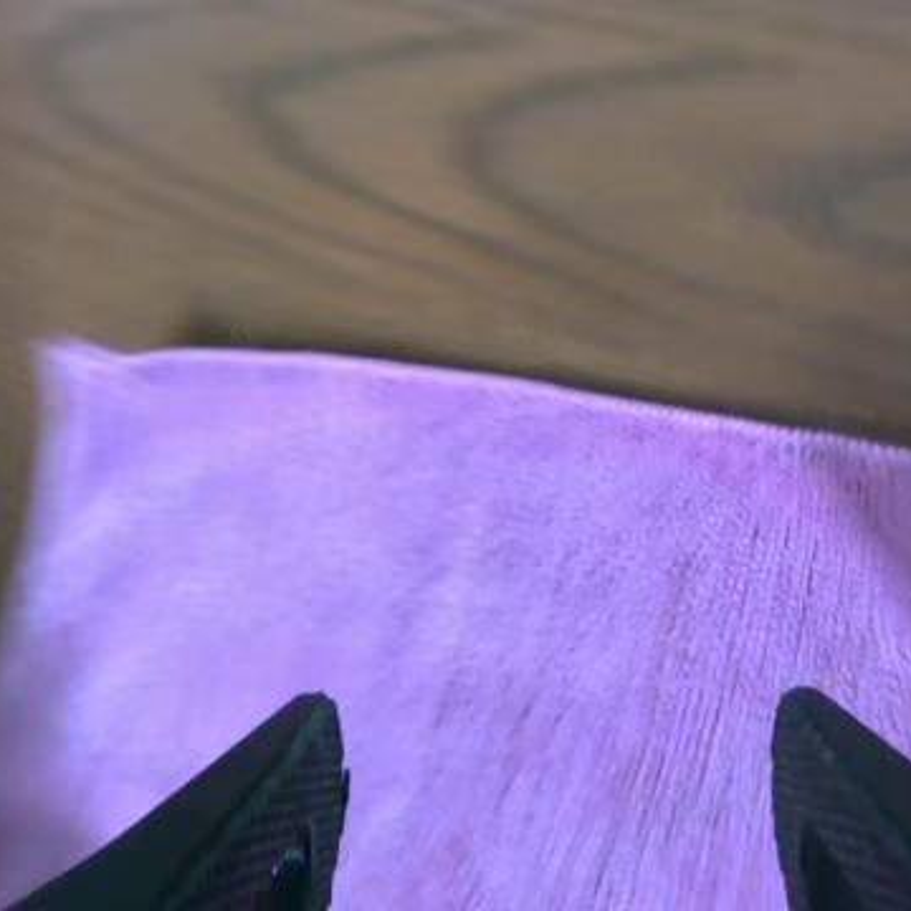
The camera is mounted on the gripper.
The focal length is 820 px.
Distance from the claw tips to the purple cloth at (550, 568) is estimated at 13.1 cm.
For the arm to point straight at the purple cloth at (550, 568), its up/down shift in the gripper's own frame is 5.2 cm down.
